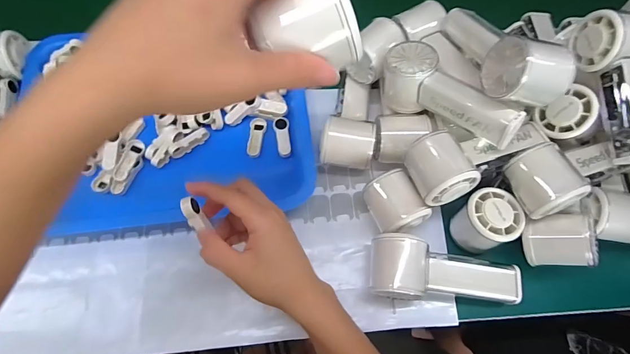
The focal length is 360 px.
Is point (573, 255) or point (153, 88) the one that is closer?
point (153, 88)

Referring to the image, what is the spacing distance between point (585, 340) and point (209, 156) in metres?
0.608

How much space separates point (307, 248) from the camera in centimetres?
40.1

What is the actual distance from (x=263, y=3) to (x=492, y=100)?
0.244m

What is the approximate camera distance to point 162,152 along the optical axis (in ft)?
1.398

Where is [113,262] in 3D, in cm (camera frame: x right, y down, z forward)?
(-21.5, 9.1, 39.1)

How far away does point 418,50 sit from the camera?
39.5 centimetres

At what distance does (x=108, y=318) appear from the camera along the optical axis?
0.370 meters

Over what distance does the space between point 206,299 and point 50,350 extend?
0.152 m

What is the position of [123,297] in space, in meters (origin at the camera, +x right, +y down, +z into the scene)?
(-0.198, 0.125, 0.377)

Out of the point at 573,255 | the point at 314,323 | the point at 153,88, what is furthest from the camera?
the point at 573,255

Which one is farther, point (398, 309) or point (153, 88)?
point (398, 309)

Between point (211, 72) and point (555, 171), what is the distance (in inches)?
12.81

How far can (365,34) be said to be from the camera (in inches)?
16.56

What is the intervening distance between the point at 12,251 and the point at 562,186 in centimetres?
41.3

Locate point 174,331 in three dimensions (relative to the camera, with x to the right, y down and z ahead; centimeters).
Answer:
(-14.6, 16.0, 37.7)

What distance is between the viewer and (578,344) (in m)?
0.536

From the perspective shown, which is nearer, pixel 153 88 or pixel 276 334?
pixel 153 88

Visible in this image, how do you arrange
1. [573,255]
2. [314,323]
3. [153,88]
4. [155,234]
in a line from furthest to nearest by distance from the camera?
[155,234]
[573,255]
[314,323]
[153,88]

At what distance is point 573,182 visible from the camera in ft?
1.092

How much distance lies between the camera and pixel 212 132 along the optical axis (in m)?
0.452

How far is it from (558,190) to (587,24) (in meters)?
0.181

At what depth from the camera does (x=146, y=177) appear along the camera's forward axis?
427mm
